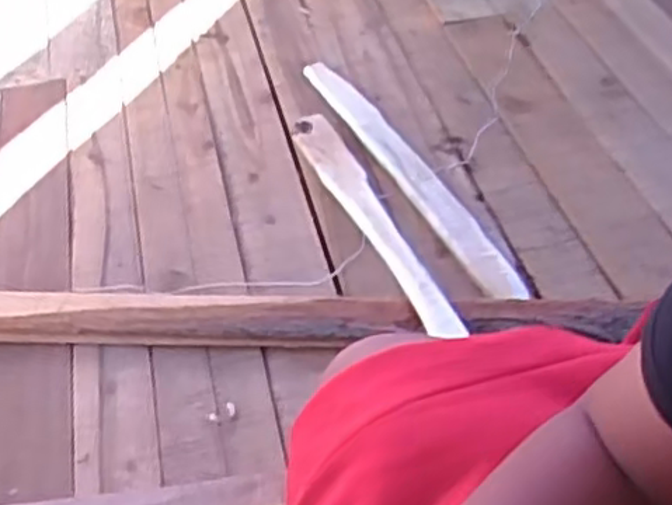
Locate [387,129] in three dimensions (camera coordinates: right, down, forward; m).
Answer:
(0.064, -0.150, 1.035)

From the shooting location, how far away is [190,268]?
882mm

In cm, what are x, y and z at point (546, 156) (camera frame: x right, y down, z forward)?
(25.4, -11.6, 101.3)

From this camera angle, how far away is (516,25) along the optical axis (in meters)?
1.245

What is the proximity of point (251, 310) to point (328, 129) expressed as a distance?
1.034 feet

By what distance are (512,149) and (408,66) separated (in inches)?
8.66

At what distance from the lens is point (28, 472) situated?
0.706 metres

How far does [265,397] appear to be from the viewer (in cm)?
75.6

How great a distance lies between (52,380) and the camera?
0.776 metres

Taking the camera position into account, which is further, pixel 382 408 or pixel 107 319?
pixel 107 319

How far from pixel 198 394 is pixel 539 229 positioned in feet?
1.357

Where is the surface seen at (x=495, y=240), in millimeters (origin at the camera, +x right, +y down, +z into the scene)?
(170, -13, 892)

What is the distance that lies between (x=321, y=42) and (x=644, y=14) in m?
0.494

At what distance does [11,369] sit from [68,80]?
1.625ft

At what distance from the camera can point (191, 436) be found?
2.395ft

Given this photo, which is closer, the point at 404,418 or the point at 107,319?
the point at 404,418

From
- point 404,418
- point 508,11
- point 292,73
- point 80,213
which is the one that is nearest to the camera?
point 404,418

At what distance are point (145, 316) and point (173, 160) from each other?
0.901 feet

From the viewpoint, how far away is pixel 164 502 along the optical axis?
0.667 m

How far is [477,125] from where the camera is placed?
3.469 feet

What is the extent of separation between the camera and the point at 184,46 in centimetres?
123.8

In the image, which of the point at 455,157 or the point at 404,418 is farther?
the point at 455,157

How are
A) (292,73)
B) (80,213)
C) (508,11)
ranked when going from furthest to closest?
1. (508,11)
2. (292,73)
3. (80,213)
